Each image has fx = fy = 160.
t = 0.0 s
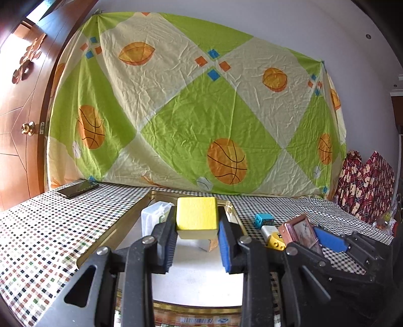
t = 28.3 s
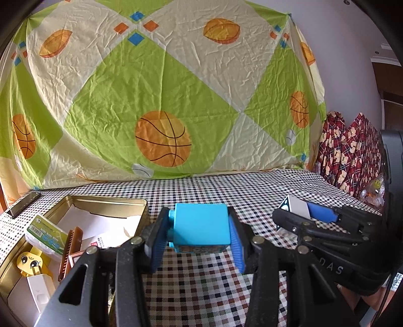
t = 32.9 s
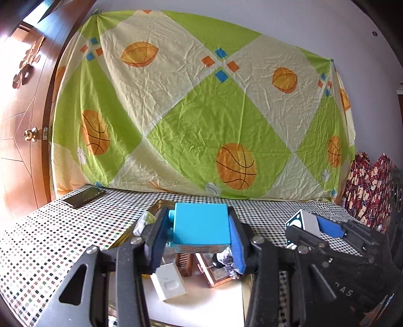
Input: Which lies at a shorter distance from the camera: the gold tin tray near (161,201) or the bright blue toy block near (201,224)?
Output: bright blue toy block
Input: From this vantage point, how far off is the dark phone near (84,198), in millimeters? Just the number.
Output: 385
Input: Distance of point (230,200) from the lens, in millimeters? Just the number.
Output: 553
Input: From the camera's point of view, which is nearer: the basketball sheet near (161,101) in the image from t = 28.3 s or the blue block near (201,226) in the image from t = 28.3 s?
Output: blue block
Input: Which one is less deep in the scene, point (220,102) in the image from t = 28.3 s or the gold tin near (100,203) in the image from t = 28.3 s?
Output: gold tin near (100,203) in the image from t = 28.3 s
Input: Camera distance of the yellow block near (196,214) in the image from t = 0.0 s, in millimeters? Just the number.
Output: 100
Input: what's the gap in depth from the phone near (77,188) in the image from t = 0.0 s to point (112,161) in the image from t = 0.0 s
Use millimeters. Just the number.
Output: 108
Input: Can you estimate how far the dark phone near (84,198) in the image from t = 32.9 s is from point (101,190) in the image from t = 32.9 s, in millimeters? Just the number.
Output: 80
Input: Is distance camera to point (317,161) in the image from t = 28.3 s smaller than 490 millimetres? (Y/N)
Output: N
